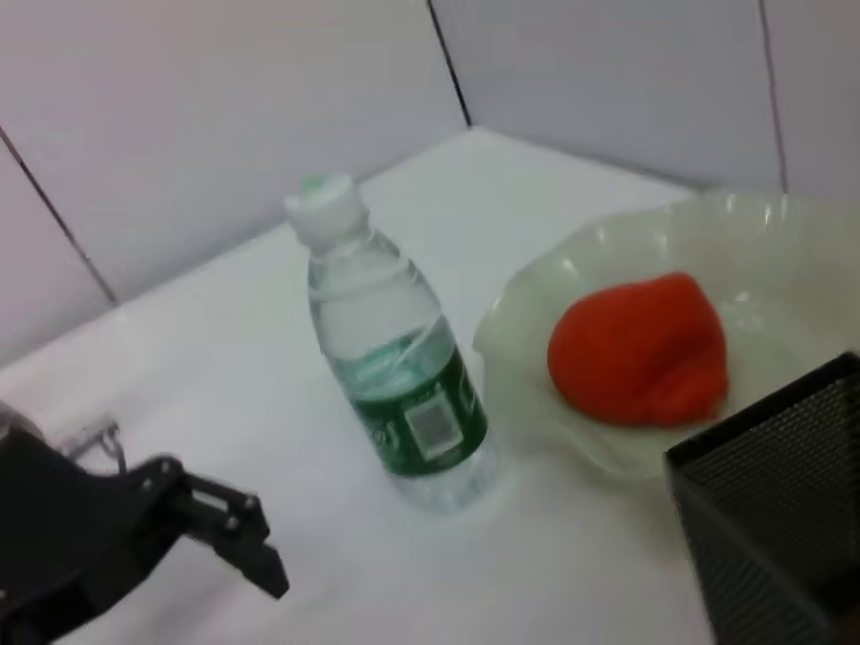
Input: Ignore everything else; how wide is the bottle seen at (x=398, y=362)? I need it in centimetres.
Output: roughly 5.7 cm
